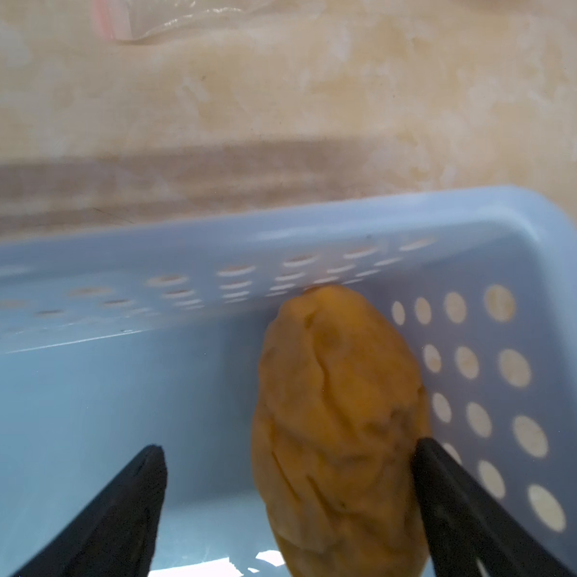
Operator: Compared with the spot now at the image centre, does the basket near (537, 215) slip out of the picture later or earlier when the camera turns right?
Robot: later
Operator: If you had to point to where the basket near (537, 215) is, would you point right or left of centre?
Robot: right
